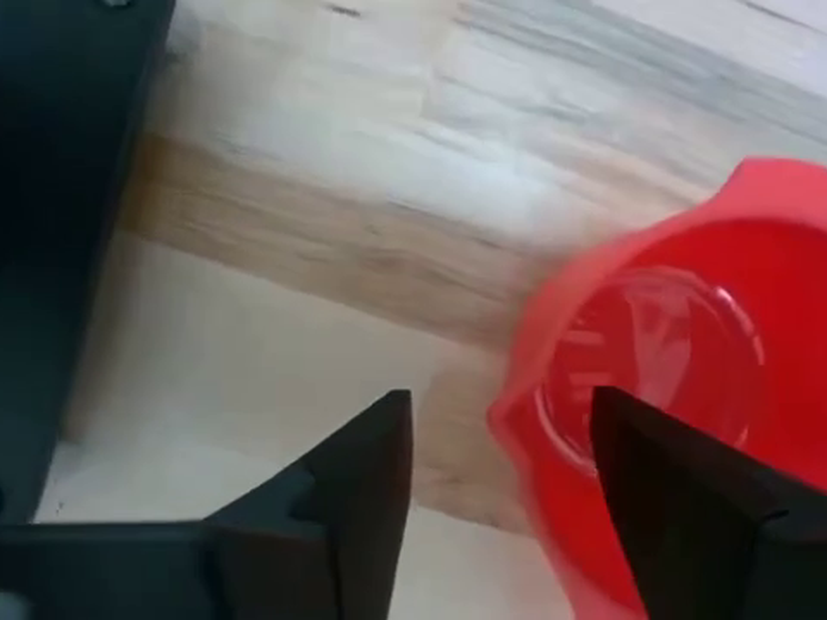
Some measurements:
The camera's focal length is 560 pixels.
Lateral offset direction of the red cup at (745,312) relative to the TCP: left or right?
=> For the red cup at (745,312), it's right.
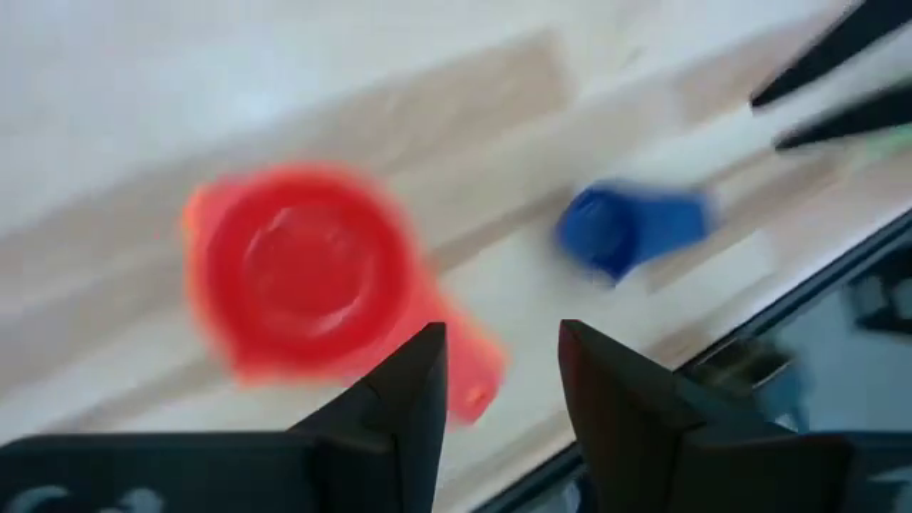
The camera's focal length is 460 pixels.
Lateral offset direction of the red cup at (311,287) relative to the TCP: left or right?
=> For the red cup at (311,287), it's left.
